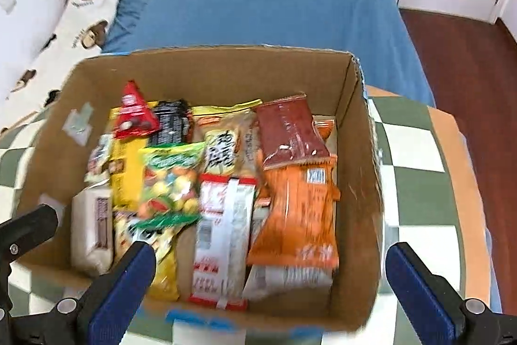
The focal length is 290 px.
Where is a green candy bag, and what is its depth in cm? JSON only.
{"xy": [171, 187], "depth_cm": 27.3}
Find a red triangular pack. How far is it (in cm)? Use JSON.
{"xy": [136, 119], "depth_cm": 29.1}
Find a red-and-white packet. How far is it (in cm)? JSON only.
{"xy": [223, 224], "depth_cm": 28.0}
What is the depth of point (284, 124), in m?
0.29
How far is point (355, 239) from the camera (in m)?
0.24
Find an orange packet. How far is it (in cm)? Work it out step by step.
Pixel: (300, 210)
Edge pixels: (292, 265), (297, 164)
Size in pixels = sqrt((297 - 292)^2 + (265 - 164)^2) = 101 px
Actual size: about 9.3 cm
Depth = focal length * actual size / size in pixels = 290 * 9.3 / 101 = 26.7 cm
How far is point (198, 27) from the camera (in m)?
0.97
